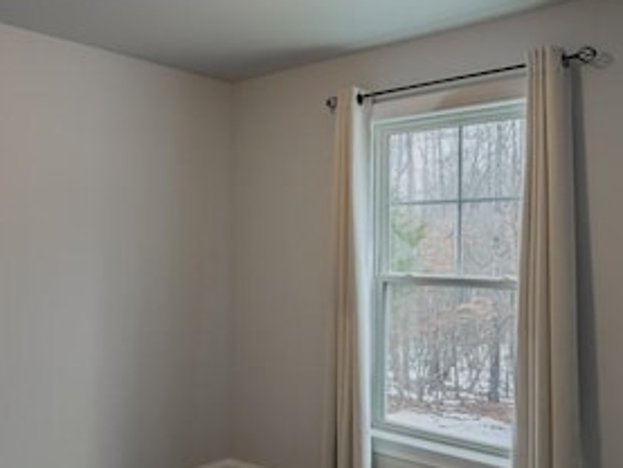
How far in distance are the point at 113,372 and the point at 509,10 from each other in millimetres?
2493

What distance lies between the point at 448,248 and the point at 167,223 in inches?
59.1

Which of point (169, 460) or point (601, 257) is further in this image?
point (169, 460)

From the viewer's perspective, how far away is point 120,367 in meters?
3.33

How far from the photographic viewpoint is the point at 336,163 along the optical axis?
3360mm

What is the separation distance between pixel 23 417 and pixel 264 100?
2.12 m

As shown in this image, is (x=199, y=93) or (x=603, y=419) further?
(x=199, y=93)

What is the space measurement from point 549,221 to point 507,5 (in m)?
0.91

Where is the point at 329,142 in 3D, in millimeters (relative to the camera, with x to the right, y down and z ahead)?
(79, -474, 3508)

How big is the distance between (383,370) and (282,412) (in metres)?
0.69

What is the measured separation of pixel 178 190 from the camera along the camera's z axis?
3.66 metres

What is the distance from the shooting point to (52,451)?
2995mm

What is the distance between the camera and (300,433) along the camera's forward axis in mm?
3593

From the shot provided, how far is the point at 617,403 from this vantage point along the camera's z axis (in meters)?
2.63

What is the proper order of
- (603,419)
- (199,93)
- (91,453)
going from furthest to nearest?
(199,93) → (91,453) → (603,419)

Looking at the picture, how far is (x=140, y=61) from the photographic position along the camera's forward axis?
346 cm

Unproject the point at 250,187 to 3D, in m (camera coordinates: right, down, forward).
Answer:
(-0.37, -0.27, 3.85)

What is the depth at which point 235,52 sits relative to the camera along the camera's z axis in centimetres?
338

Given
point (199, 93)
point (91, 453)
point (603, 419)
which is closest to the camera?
point (603, 419)

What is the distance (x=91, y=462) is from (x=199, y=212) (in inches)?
57.8

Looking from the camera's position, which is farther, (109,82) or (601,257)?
(109,82)

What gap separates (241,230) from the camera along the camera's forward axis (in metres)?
3.90

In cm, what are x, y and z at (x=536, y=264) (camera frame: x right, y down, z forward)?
(86, 12, 268)
